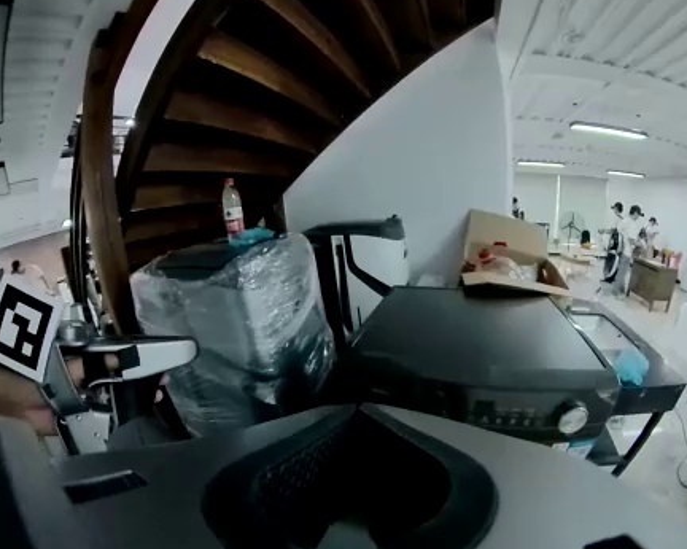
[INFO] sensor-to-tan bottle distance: No tan bottle visible.
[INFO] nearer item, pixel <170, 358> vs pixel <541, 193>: Pixel <170, 358>.
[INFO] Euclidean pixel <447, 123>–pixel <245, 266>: 154.4cm.
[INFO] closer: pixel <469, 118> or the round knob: The round knob.
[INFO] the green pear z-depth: Not found.
